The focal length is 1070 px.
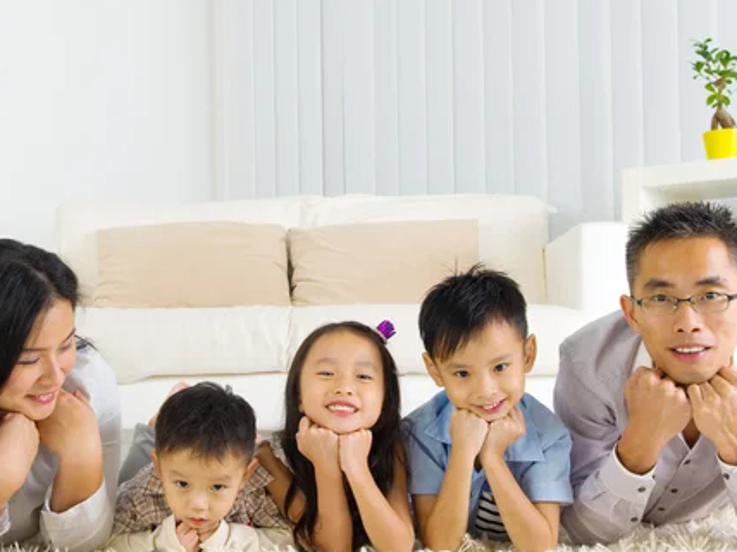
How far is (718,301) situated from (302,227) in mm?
2048

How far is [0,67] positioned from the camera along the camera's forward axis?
11.8 feet

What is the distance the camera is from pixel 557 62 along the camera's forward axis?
3713mm

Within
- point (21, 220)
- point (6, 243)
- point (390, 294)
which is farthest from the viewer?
point (21, 220)

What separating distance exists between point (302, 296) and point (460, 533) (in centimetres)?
164

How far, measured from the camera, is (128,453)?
6.22 feet

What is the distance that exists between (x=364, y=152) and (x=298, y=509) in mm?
2543

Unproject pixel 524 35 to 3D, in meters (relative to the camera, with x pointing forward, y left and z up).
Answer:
(3.76, -0.54, 0.84)

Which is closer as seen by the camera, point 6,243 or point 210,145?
point 6,243

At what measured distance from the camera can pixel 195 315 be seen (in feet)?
8.48

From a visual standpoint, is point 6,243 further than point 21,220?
No

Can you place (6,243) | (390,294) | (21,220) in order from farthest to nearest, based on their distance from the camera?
1. (21,220)
2. (390,294)
3. (6,243)

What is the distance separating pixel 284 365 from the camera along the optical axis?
2511mm

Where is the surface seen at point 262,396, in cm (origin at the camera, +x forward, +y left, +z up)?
(246, 24, -28)

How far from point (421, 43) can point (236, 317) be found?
5.65 ft

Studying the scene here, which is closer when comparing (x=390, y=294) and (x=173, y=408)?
(x=173, y=408)

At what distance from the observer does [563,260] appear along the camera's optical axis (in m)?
2.89

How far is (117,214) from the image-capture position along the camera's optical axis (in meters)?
3.31

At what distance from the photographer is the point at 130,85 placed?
4013 mm

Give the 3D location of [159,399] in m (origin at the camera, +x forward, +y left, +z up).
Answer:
(2.46, 0.48, -0.29)

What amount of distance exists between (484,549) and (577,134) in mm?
2374

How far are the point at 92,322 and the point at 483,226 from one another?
1243 millimetres

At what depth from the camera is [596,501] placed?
1529 millimetres
